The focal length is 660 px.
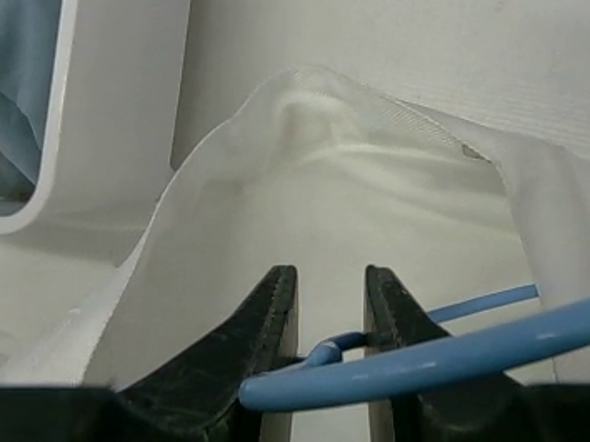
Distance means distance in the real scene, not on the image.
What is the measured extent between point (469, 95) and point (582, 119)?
8.0 centimetres

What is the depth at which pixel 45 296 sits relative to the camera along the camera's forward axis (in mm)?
628

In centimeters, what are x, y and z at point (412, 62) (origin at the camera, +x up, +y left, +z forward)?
(11.9, -8.8, 48.3)

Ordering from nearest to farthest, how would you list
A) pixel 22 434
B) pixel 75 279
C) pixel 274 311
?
pixel 22 434 → pixel 274 311 → pixel 75 279

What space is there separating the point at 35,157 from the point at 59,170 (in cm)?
8.8

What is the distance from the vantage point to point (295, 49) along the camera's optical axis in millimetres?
525

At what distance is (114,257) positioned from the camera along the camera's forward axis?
596 millimetres

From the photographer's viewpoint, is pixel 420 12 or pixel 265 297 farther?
pixel 420 12

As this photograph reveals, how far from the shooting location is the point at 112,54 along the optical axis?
17.58 inches

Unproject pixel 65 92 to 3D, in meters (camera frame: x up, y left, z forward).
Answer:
(0.079, 0.140, 0.405)

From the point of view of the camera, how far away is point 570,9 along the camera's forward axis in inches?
17.15

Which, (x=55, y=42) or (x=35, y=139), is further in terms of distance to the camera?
(x=35, y=139)

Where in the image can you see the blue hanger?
(552, 324)

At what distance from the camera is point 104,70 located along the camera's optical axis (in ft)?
1.445

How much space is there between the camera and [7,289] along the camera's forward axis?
0.649m

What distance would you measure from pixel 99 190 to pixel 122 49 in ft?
0.327

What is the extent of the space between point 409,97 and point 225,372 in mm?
424

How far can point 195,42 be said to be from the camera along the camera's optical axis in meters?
0.566
